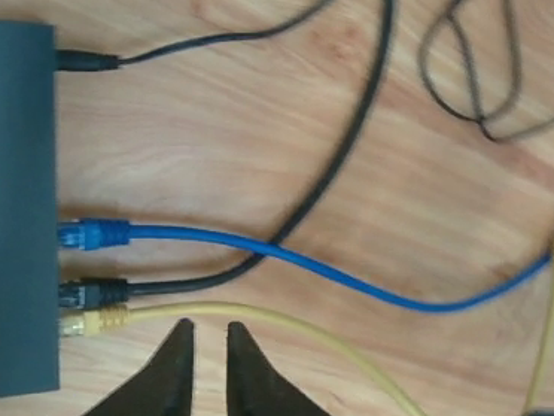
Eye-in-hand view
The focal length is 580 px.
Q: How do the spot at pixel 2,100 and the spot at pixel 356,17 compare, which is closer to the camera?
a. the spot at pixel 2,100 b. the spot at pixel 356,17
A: a
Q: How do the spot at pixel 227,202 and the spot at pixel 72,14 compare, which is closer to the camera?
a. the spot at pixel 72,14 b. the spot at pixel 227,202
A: a
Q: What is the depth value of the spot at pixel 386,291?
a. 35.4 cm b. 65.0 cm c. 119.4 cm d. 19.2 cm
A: a
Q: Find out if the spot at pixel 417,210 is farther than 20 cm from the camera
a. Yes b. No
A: a
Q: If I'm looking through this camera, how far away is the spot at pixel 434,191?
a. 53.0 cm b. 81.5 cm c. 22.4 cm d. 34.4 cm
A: d
